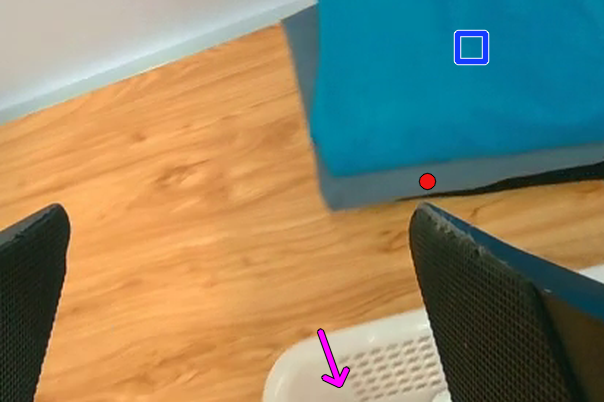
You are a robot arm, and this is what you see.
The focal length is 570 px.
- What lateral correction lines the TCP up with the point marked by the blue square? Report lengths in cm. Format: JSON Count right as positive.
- {"right_cm": 16.6}
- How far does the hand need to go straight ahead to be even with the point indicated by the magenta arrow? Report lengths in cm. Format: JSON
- {"answer_cm": 4.2}
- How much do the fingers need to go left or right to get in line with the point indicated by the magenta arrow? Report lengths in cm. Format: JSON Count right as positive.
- {"right_cm": 6.4}
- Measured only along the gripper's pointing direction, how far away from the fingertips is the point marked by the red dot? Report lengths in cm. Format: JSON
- {"answer_cm": 16.8}
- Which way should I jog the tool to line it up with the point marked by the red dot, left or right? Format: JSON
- {"answer": "right"}
